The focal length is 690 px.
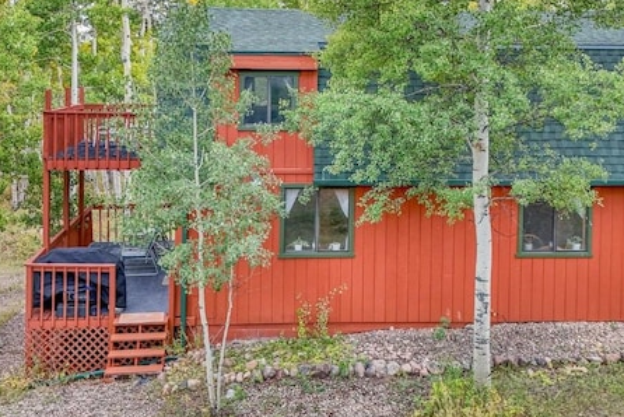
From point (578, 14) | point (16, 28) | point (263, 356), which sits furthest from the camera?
point (16, 28)

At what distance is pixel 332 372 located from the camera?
8.82 metres

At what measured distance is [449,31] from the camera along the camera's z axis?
699cm

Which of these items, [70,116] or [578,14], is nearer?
[578,14]

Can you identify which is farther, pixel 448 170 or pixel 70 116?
pixel 70 116

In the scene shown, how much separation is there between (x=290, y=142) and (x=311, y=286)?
2.20 metres

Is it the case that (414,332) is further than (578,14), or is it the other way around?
(414,332)

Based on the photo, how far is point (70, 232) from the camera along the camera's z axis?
40.5ft

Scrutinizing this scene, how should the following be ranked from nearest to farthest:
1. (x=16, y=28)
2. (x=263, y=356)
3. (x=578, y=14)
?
(x=578, y=14)
(x=263, y=356)
(x=16, y=28)

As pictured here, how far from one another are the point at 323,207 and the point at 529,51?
13.5ft

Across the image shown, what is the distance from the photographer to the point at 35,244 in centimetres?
2115

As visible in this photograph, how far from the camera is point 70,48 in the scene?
2451 centimetres

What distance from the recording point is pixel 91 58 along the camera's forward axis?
23.2m

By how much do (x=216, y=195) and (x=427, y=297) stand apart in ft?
13.6

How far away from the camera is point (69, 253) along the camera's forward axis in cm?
1004

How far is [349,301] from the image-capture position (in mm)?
10467

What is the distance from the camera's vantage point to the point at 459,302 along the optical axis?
10.5 metres

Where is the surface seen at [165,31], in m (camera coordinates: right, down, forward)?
(-1.66, -2.02, 7.96)

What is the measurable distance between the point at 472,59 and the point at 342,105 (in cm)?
135

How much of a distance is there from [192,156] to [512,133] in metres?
3.92

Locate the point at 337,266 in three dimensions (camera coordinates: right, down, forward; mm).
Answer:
(397, 884, 10430)

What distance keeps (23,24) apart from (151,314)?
310 inches

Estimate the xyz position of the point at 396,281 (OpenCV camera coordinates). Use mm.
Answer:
(1305, 1131, 10488)
